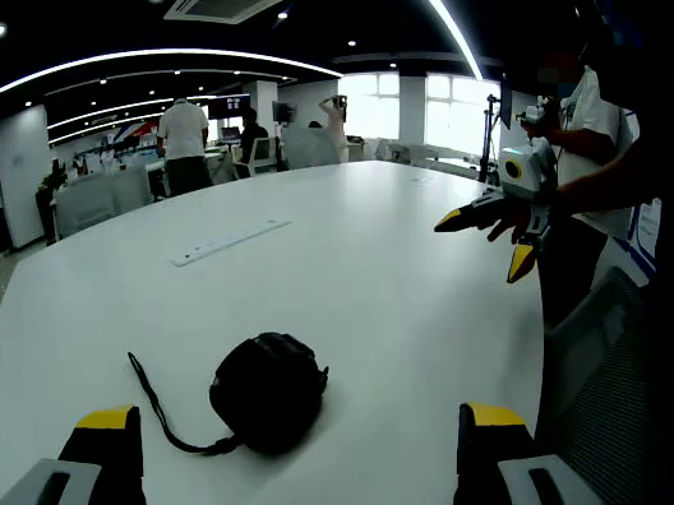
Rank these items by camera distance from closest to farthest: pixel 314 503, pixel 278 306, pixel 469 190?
pixel 314 503 → pixel 278 306 → pixel 469 190

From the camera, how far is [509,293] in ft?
1.324

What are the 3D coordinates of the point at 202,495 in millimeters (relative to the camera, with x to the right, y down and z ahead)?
(-97, 181, 121)

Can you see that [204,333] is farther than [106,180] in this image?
No

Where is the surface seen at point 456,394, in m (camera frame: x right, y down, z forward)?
(0.125, 0.140, 0.229)

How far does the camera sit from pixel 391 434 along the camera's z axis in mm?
192

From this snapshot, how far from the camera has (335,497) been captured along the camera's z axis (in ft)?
0.451

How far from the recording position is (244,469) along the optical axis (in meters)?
0.151

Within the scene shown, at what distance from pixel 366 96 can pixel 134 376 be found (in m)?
7.097

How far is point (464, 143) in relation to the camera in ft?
16.370

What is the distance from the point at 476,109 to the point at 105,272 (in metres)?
6.286

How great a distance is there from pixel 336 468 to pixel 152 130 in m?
7.202

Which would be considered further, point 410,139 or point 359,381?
point 410,139

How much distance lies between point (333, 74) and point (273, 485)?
7532 millimetres

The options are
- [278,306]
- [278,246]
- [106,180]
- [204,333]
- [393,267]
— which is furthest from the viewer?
[106,180]

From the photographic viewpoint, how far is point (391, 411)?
21.4 centimetres

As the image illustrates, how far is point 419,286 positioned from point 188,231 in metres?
0.532

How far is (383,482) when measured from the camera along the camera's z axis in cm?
15.0

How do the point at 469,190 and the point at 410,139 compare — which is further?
the point at 410,139

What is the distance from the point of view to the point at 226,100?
4753 millimetres

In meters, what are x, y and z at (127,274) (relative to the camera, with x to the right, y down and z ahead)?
(-0.395, 0.033, 0.399)

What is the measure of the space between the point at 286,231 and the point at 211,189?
0.617m

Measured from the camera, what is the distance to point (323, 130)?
1829 mm
